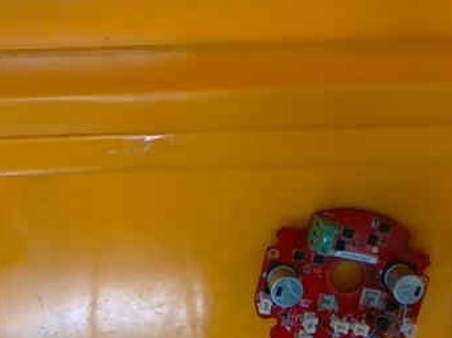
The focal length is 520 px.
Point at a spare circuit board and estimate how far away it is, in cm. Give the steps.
Pixel: (344, 287)
Edge pixels: (262, 269), (420, 307)
Size in the image = √((420 - 262)² + (307 - 269)²) = 163 px
True size ≈ 8.9 cm
Distance from the camera = focal length × true size / size in the image = 520 × 8.9 / 163 = 28.4 cm
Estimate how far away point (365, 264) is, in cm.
27.5
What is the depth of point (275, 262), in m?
0.271
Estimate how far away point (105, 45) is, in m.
0.237
